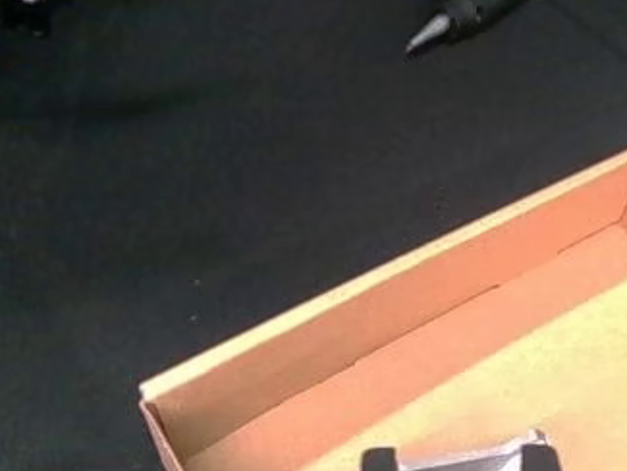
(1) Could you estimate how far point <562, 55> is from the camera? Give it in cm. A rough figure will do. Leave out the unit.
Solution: 38
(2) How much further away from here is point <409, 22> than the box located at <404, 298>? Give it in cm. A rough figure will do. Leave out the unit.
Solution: 14
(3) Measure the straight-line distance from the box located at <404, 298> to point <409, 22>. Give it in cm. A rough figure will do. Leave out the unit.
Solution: 19
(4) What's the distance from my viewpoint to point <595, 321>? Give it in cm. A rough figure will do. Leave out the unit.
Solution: 27
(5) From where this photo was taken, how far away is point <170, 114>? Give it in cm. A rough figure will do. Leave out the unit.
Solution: 34
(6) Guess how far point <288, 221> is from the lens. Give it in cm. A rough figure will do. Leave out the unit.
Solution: 30
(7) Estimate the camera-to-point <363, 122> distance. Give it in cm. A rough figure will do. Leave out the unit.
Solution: 34
